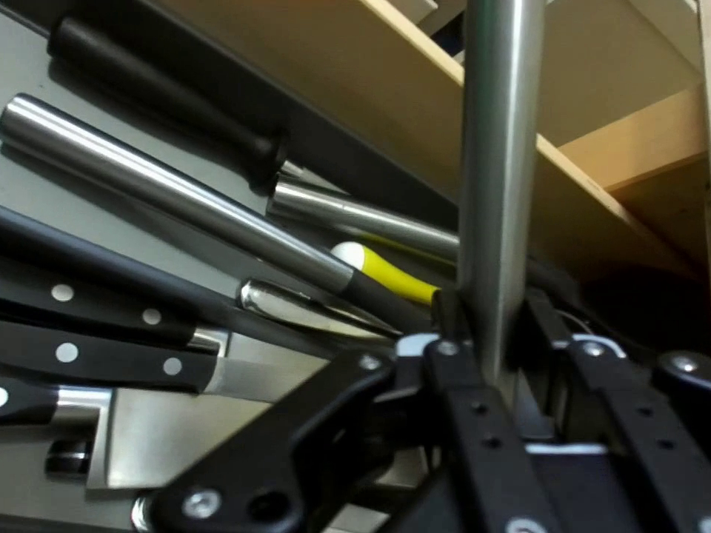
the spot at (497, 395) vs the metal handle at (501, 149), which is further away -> the metal handle at (501, 149)
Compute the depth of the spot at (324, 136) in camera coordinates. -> 29.6 centimeters
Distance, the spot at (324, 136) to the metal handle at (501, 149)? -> 17.3 centimeters
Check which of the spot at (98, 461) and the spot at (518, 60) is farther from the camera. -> the spot at (98, 461)
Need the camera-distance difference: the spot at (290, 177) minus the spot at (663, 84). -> -49.3 centimeters
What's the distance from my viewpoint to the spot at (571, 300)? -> 36.0 centimeters
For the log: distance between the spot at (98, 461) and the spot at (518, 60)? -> 19.4 centimeters
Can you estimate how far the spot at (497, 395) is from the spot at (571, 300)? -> 28.6 centimeters
